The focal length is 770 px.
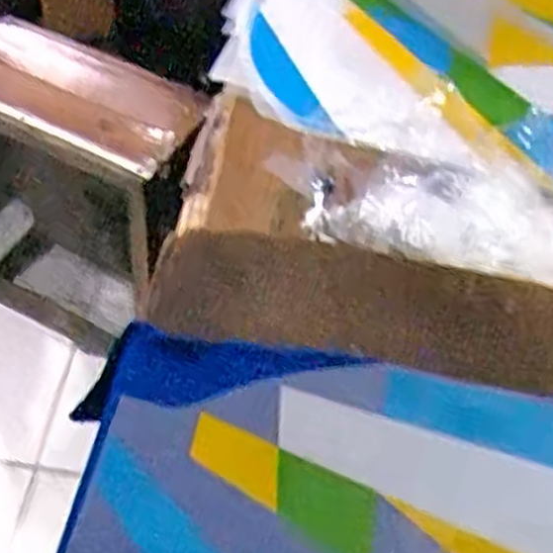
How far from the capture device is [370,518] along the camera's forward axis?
0.60m

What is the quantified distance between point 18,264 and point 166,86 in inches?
24.63

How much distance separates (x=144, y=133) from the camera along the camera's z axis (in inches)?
48.03

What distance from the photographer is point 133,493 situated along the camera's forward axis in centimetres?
60.6

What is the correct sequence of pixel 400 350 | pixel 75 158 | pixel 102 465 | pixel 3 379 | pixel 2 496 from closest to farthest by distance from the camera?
pixel 102 465, pixel 400 350, pixel 75 158, pixel 2 496, pixel 3 379

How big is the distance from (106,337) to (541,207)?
3.524ft

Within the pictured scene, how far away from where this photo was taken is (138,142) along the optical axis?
1.22 m

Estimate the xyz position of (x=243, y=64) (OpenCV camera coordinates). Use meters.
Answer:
(-0.043, -0.274, 1.000)

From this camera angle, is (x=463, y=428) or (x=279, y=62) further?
(x=279, y=62)

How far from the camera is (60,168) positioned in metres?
1.29

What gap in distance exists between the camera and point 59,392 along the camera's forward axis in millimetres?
1682

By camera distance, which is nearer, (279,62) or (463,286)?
(463,286)

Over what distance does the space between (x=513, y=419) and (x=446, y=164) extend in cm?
34.3

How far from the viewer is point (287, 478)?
2.009 ft

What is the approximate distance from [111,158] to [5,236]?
49.7cm

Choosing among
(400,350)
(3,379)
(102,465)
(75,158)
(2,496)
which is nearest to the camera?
(102,465)

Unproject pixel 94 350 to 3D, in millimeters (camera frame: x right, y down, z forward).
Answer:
(-400, 163, 1674)

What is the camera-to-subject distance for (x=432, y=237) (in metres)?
0.86

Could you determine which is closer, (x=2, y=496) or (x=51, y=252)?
(x=2, y=496)

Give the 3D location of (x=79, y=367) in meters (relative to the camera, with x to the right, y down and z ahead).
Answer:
(-0.431, 0.199, 1.668)

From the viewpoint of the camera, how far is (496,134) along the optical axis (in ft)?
3.16

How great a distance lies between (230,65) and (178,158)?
0.783ft

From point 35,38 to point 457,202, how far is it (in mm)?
833
